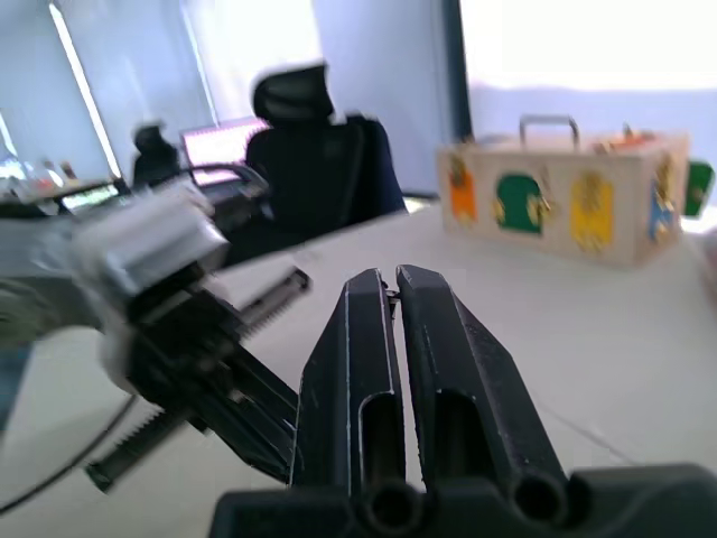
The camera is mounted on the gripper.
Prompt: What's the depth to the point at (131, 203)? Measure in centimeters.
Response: 17.5 centimeters

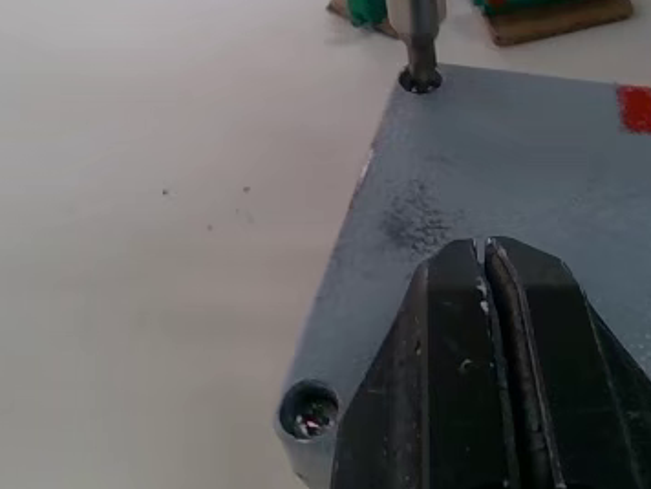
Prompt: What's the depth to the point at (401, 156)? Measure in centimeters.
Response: 12.1 centimeters

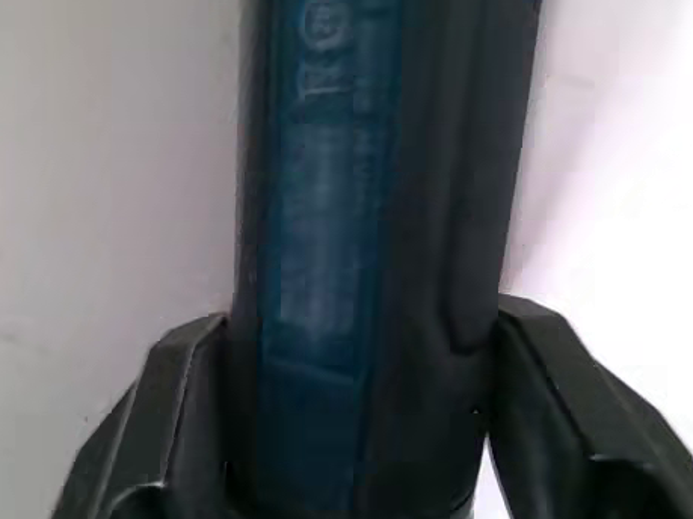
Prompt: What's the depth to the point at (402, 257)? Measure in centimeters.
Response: 6.7 centimeters

